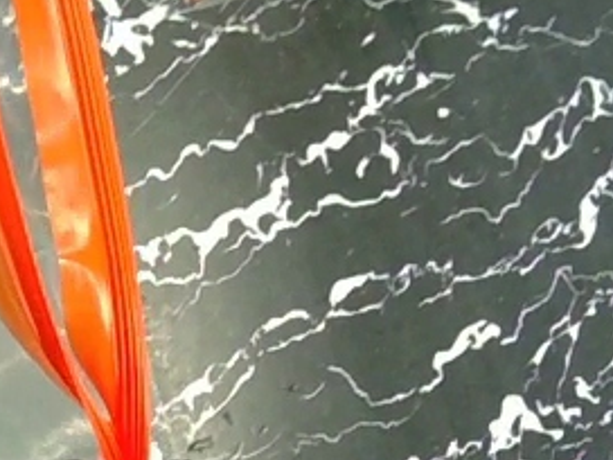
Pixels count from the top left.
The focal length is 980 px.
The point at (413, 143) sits 53.7 centimetres from the camera.
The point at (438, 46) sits 55.9 centimetres from the camera.
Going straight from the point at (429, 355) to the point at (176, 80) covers 19.2 centimetres.
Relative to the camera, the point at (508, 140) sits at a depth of 57.9 centimetres.
